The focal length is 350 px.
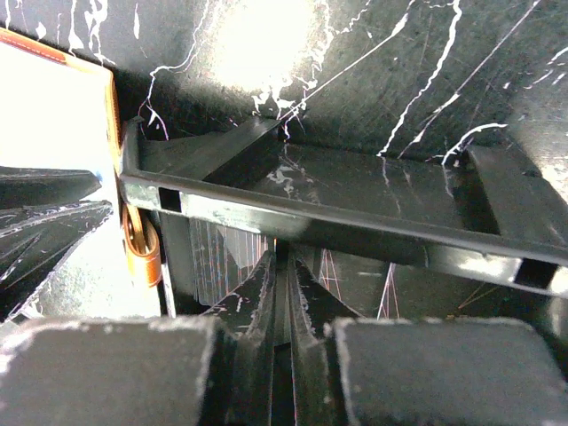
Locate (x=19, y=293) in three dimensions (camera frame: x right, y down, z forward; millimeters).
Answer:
(-140, 40, 179)

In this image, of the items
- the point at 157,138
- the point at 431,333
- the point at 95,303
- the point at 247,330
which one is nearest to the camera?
the point at 431,333

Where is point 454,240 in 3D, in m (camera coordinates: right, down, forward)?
(0.038, 0.005, 0.079)

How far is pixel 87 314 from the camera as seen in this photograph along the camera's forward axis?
295 millimetres

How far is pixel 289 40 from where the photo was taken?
0.140 m

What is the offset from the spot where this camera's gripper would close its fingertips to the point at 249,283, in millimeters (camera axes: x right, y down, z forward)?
(-10, 1, -44)

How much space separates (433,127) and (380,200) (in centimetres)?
5.1

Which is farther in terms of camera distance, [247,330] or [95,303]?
[95,303]

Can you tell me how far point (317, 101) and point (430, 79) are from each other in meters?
0.045

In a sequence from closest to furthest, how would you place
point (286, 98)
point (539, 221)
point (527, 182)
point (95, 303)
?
point (539, 221) → point (527, 182) → point (286, 98) → point (95, 303)

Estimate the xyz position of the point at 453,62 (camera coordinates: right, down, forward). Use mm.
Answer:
(61, -56, 126)

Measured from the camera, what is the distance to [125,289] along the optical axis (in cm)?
25.8

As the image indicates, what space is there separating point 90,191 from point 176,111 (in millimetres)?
82

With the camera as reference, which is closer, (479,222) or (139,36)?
(479,222)

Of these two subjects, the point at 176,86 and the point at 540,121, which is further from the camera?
the point at 176,86

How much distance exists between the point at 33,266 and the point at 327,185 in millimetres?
164

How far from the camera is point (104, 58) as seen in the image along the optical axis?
0.171 m

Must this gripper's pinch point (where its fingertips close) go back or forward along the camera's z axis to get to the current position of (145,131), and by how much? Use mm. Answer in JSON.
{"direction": "forward", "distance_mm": 35}

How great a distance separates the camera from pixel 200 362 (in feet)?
0.120

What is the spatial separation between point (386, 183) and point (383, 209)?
2.4 centimetres

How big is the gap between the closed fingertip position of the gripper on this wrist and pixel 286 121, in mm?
63

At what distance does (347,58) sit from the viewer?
136mm

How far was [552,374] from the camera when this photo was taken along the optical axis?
3.1cm

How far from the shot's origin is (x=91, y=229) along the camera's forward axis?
0.635ft

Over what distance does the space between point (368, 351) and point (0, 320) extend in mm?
212

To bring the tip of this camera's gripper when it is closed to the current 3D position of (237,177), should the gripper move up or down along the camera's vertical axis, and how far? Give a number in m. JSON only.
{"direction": "up", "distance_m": 0.033}

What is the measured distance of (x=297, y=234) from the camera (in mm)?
94
